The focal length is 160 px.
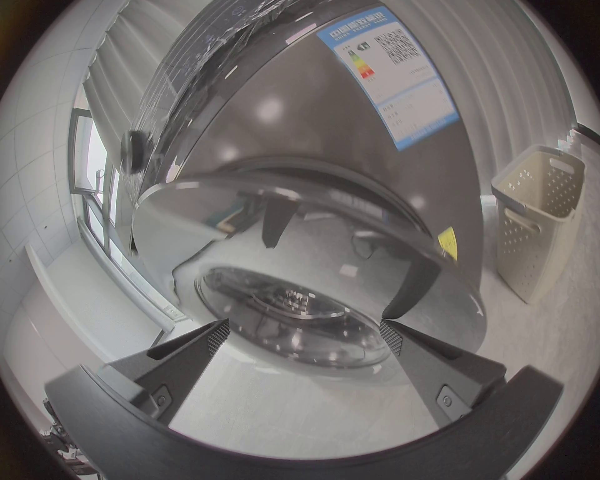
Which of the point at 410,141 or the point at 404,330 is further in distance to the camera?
the point at 410,141

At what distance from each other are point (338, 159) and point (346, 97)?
4.9 cm

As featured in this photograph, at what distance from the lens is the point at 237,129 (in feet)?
0.388

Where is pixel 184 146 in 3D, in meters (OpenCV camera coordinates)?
(-0.118, -0.095, 0.129)

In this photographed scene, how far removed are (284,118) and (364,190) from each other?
90mm

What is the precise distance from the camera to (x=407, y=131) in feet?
0.318

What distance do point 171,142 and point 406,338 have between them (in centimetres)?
25.2

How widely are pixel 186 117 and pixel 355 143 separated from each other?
0.157 metres

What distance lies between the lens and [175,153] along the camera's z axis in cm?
13.4

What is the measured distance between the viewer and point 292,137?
0.118 metres

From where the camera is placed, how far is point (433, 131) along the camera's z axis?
90mm

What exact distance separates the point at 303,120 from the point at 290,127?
0.012 metres

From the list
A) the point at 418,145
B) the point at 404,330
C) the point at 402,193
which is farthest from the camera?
the point at 402,193

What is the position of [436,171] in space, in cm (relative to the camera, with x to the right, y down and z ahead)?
(11.6, -5.8, 10.6)

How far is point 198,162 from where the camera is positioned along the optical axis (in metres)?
0.140

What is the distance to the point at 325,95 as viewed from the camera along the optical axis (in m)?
0.095

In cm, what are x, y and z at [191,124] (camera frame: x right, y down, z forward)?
(-10.4, -10.9, 11.6)

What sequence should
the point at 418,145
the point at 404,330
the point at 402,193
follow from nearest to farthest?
the point at 404,330
the point at 418,145
the point at 402,193

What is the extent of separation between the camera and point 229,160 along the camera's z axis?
0.446 ft

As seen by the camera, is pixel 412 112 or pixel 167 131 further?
pixel 167 131

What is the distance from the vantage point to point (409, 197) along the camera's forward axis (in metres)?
0.125

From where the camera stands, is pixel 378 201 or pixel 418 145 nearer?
pixel 418 145

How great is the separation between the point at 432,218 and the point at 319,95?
0.147 m
